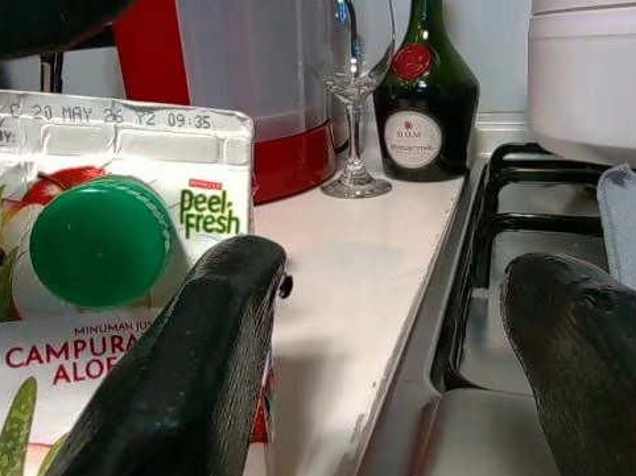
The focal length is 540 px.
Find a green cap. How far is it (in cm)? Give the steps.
Location: (102, 239)
Endpoints: (74, 189), (131, 303)
Apparent span = √((131 − 74)² + (303 − 189)²) = 127 px
Real span ≈ 2.8 cm
Depth = focal length × real span / apparent span = 540 × 2.8 / 127 = 11.9 cm
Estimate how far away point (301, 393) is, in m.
0.20
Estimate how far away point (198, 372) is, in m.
0.06
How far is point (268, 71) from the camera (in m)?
0.44
